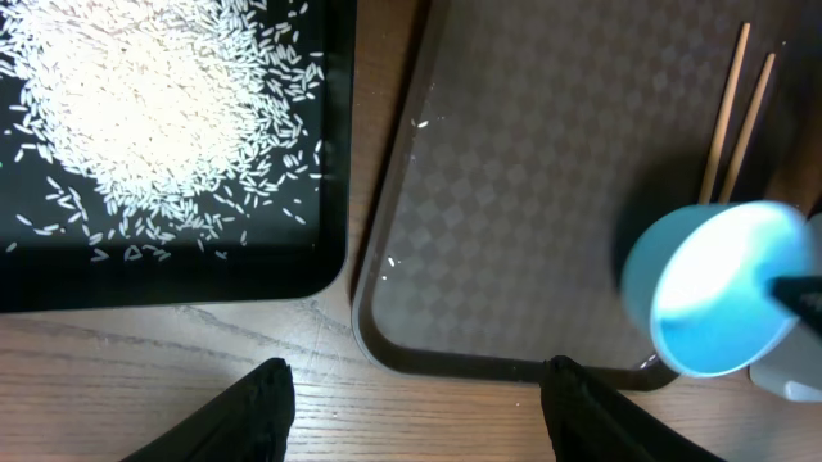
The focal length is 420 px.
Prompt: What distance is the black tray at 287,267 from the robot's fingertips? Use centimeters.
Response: About 15.7 centimeters.

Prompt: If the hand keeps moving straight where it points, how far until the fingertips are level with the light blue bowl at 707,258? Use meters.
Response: About 0.197 meters.

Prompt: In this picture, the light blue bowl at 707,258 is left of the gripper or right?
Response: Right.

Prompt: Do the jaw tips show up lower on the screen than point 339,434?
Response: No.

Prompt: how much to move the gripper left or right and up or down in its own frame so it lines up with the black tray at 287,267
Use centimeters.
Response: Left: 7.1 centimeters, down: 4.9 centimeters.

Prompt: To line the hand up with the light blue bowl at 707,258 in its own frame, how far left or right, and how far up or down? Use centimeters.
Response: Right: 21.8 centimeters, down: 8.1 centimeters.

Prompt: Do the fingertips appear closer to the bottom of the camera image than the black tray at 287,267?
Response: Yes.

